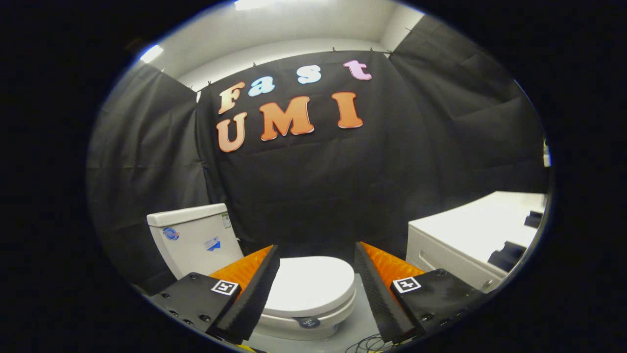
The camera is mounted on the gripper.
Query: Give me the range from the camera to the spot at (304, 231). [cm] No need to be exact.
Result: ~111 centimeters.
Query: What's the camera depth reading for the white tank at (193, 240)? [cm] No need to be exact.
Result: ~42 centimeters.
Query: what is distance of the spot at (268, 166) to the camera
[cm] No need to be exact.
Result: ~112 centimeters.
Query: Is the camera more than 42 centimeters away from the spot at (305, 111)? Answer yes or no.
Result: Yes.
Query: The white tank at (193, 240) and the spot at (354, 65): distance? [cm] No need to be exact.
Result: ~166 centimeters.
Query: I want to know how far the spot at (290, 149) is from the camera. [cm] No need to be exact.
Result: ~108 centimeters.
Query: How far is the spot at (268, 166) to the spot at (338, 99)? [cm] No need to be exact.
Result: ~76 centimeters.
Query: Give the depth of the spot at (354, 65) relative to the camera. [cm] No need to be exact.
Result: ~96 centimeters.
